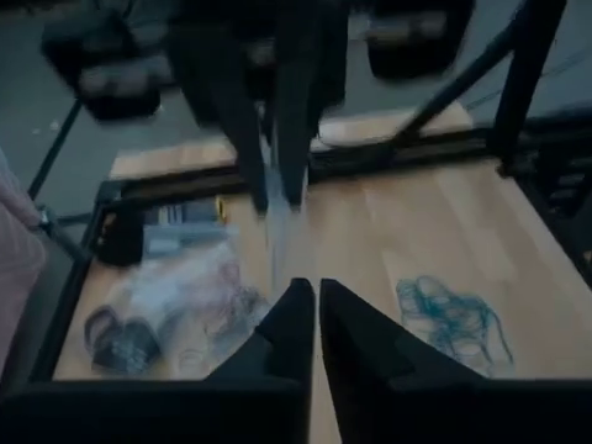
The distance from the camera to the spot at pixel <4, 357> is 119.9 centimeters.
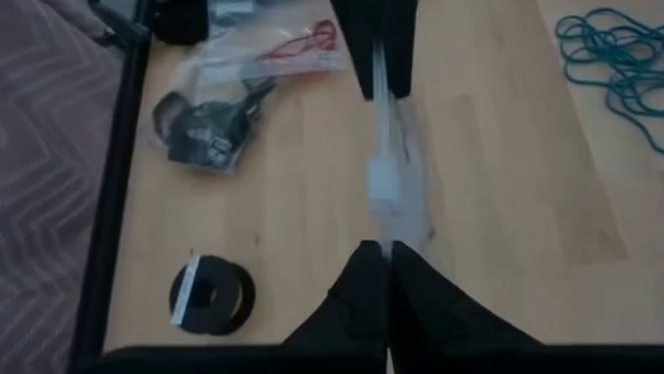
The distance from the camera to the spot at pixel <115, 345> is 40.2 centimeters.
